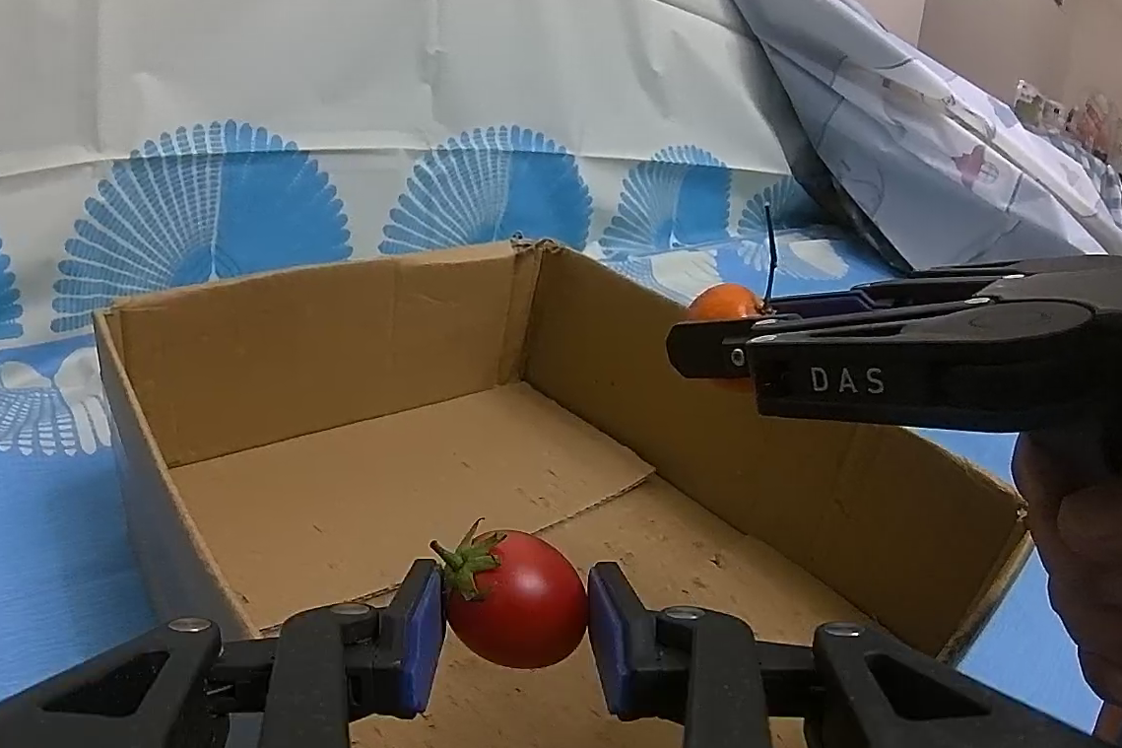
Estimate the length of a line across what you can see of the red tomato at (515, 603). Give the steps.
Physical size ≈ 2.9 cm
Endpoints: (501, 532), (528, 668)
Size in the image = √((528 - 501)² + (668 - 532)²) = 139 px
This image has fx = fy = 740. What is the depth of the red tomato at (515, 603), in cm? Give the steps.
Depth = focal length · physical size / size in the image = 740 · 2.9 / 139 = 15.4 cm
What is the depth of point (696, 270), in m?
0.86
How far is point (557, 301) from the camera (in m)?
0.48
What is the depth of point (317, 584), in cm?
32.7
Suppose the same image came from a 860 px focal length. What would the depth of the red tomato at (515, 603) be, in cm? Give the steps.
Depth = focal length · physical size / size in the image = 860 · 2.9 / 139 = 17.9 cm
